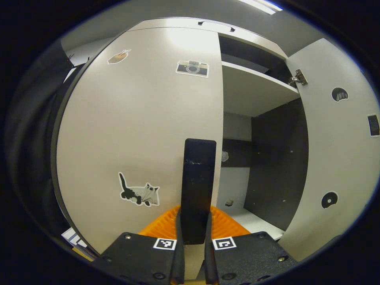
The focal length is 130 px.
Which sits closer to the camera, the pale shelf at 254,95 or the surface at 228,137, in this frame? the pale shelf at 254,95
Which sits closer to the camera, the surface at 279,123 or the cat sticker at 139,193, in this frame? the cat sticker at 139,193
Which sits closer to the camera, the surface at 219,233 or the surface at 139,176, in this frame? the surface at 219,233
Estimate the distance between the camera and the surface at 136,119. 14.1 cm
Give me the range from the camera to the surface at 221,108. 15.7 cm
